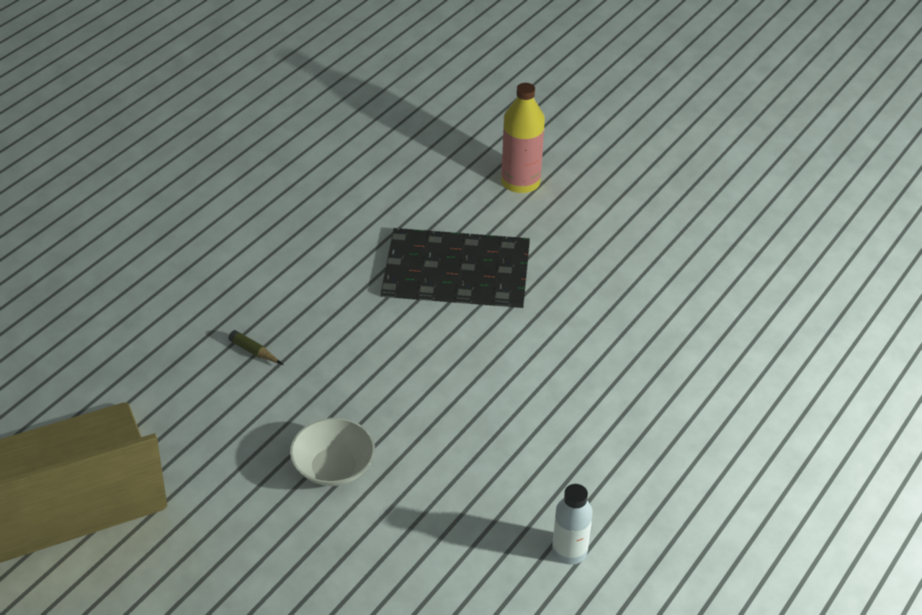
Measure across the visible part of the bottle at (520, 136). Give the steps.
Real span ≈ 6.5 cm
Opposite edges: (503, 136), (542, 138)
Span in pixels = √((542 - 503)² + (138 - 136)²) = 39 px
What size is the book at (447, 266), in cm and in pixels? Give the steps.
Real span ≈ 22.3 cm
Opposite edges: (387, 262), (526, 273)
Span in pixels = √((526 - 387)² + (273 - 262)²) = 139 px
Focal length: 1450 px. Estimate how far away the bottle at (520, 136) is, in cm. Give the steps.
Distance = focal length · real span / span in pixels = 1450 · 6.5 / 39 = 241.7 cm
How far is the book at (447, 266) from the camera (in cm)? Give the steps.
Distance = focal length · real span / span in pixels = 1450 · 22.3 / 139 = 232.6 cm
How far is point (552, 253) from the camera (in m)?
2.35
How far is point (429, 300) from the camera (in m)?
2.26
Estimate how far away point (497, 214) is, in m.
2.41
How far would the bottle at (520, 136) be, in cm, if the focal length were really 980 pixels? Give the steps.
Distance = focal length · real span / span in pixels = 980 · 6.5 / 39 = 163.3 cm
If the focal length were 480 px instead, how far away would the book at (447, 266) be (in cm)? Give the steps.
Distance = focal length · real span / span in pixels = 480 · 22.3 / 139 = 77.0 cm
